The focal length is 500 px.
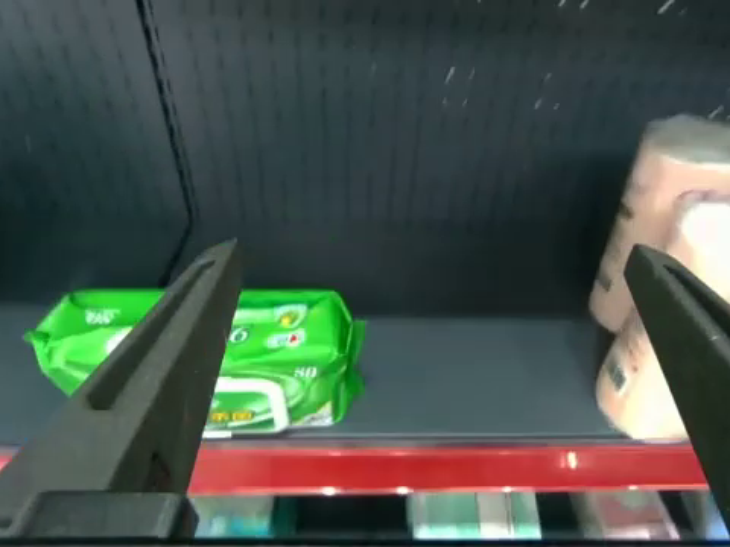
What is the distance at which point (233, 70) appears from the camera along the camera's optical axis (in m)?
0.511

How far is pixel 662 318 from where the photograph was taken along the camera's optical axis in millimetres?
109

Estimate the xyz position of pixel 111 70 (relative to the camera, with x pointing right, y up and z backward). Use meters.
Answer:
(-0.249, 0.201, -0.514)

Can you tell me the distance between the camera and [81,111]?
53.9 cm

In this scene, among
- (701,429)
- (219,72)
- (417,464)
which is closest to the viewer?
(701,429)

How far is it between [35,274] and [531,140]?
537mm

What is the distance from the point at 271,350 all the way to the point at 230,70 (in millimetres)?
318

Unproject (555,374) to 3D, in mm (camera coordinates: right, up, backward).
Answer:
(174, -92, -441)

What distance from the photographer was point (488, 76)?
0.506 meters

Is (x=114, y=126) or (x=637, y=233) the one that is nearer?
(x=637, y=233)

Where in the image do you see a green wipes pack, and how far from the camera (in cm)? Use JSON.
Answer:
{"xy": [272, 342], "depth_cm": 33.6}

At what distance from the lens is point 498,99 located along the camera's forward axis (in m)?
0.520

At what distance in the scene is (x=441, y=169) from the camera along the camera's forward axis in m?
0.565

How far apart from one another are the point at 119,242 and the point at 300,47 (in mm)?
291

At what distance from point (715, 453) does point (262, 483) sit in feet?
1.178

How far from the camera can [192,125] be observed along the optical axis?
545mm

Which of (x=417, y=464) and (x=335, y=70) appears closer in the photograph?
(x=417, y=464)

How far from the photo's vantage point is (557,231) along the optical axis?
1.967 ft
